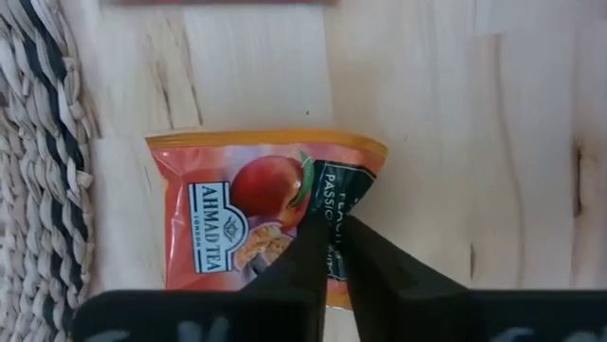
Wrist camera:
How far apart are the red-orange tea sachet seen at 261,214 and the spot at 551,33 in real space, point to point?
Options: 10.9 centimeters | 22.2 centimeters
10.9 centimeters

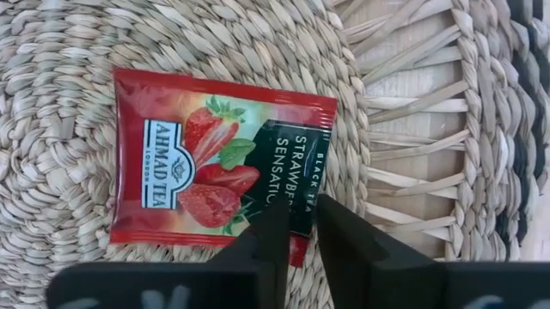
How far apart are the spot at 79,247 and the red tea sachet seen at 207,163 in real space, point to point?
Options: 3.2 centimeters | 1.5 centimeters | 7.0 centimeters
7.0 centimeters

